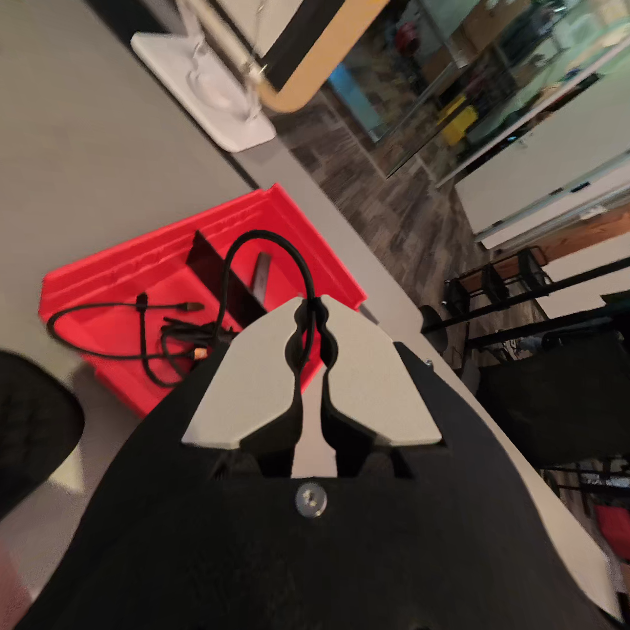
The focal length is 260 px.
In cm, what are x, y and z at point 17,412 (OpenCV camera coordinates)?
(-24.1, 7.9, 21.4)

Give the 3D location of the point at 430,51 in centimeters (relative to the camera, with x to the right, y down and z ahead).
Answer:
(201.4, -460.4, 461.6)

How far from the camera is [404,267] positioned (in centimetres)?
221.7

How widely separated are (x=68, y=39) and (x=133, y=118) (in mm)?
123

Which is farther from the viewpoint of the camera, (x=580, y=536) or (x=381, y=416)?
(x=580, y=536)

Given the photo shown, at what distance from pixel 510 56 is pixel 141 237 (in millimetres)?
6267

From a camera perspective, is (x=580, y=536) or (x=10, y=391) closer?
(x=10, y=391)

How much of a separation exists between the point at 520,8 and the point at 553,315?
445.2 centimetres

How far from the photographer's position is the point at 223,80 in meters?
0.519

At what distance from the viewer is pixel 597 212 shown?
2048 millimetres

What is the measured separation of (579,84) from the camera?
3.000 metres

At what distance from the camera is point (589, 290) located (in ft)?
12.584

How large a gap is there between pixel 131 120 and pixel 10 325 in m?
0.324

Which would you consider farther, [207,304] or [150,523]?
[207,304]

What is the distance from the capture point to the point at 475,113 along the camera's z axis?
4342 millimetres

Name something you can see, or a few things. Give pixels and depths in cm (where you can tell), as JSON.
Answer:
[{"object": "black usb-c cable", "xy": [264, 234]}, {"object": "bin", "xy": [136, 245], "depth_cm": 23.4}, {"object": "black divider", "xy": [221, 273]}]

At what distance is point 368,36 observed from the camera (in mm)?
4023

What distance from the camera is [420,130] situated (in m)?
3.933
